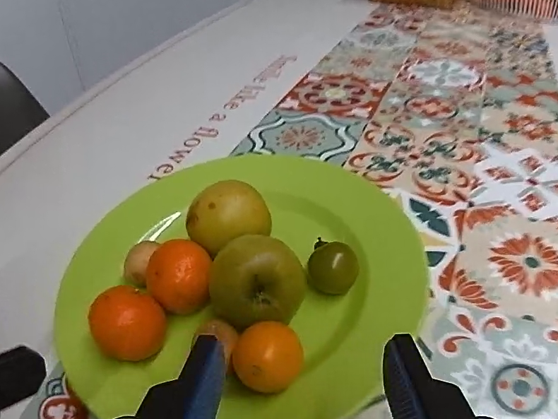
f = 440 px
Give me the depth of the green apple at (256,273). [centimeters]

20.5 cm.

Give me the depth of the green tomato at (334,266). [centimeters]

23.1 cm.

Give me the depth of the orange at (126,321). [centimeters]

19.8 cm.

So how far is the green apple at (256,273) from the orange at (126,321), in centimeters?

6.9 cm.

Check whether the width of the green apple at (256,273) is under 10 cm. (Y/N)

Y.

